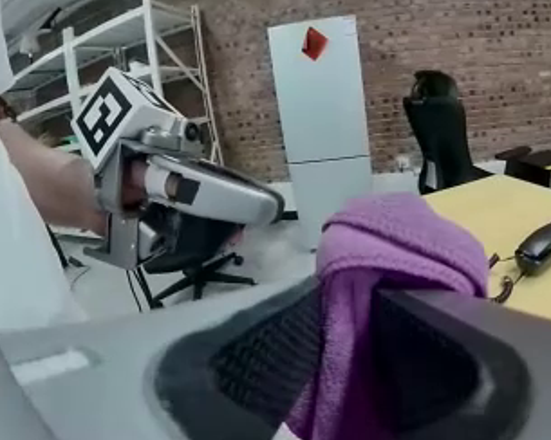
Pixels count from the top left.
1. The spot at pixel [154, 282] or the spot at pixel [450, 137]: which one is farther away from the camera?
It would be the spot at pixel [154, 282].
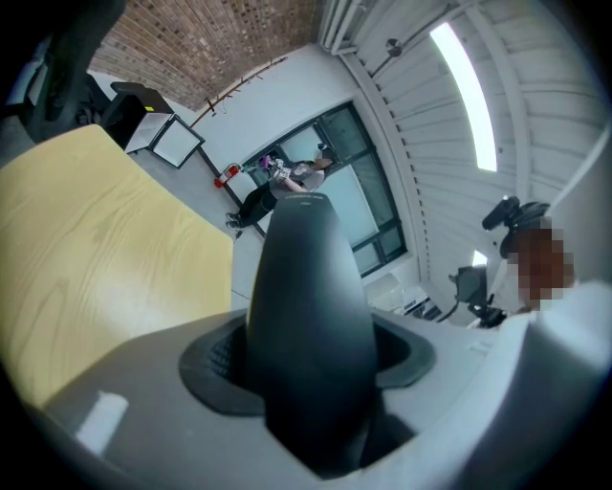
2. The spot at pixel [419, 281] or the spot at pixel [333, 137]: which one is farther away from the camera?
It would be the spot at pixel [419, 281].
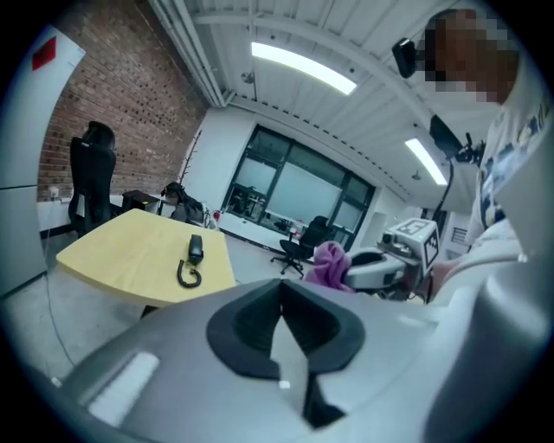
3. The spot at pixel [186, 118] or the spot at pixel [368, 167]: which one is farther away from the camera?
It would be the spot at pixel [368, 167].
